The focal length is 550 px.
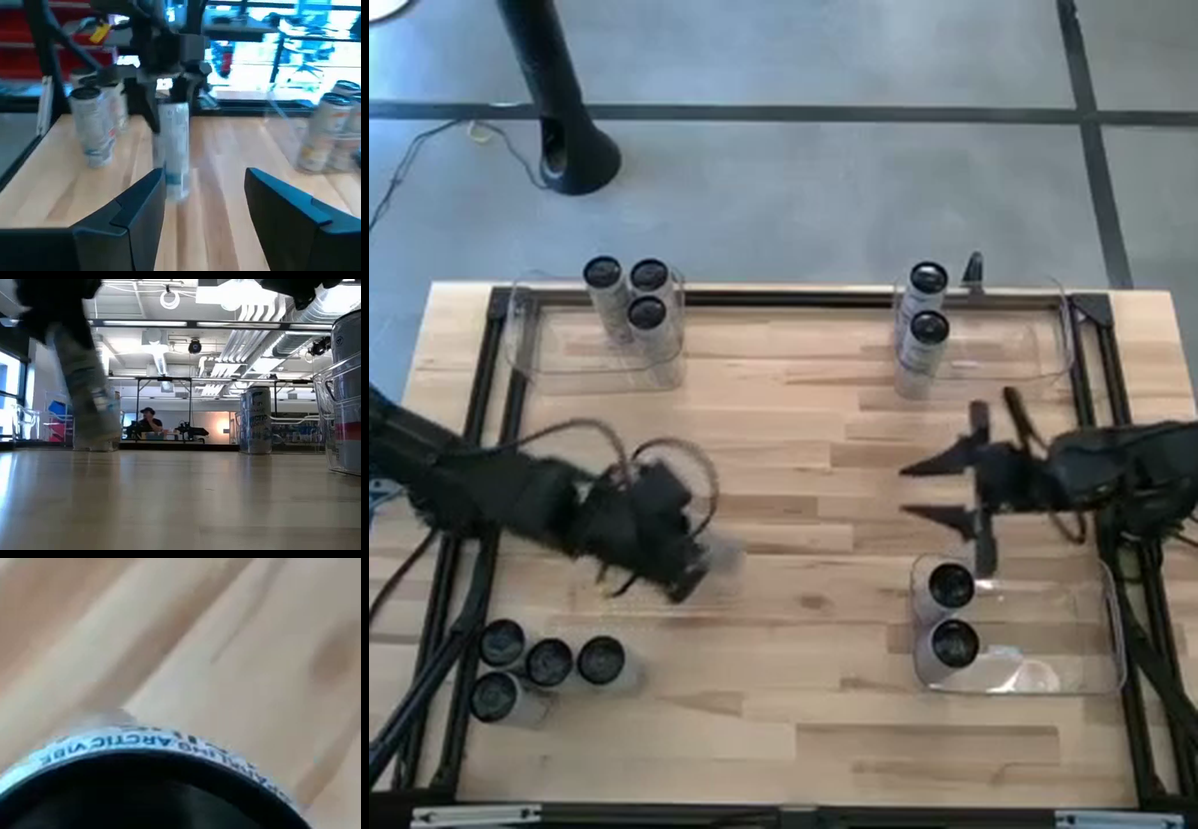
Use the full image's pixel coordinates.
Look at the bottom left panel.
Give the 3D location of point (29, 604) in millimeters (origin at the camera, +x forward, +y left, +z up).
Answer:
(257, 72, 42)

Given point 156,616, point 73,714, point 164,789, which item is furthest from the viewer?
point 156,616

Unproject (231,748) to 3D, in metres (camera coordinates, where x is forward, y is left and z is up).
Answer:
(0.270, -0.023, -0.027)

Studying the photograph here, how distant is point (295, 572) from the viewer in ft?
1.009

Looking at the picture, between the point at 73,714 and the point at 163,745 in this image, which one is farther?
the point at 73,714

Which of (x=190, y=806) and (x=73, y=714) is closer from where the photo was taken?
(x=190, y=806)

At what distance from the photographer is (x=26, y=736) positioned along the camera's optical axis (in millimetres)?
241

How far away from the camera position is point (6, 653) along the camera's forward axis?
24.8 cm

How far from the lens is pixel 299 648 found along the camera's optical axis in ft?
0.972

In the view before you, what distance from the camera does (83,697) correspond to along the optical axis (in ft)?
0.834

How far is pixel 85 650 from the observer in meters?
0.260

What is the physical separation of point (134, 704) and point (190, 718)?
0.028 m

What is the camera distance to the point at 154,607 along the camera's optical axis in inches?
10.91

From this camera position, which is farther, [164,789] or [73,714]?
[73,714]

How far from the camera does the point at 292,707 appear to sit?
28.6 centimetres

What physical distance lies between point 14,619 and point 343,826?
0.609 feet

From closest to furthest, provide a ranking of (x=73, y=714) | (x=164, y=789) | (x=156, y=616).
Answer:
(x=164, y=789) < (x=73, y=714) < (x=156, y=616)

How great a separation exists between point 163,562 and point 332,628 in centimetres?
9.4

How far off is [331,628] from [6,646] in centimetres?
16.6

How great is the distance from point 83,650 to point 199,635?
0.058 metres

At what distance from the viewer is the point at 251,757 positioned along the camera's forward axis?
0.894ft

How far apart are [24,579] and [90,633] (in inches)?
1.61

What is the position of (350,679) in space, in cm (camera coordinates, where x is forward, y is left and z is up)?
(30.1, -8.3, 0.6)
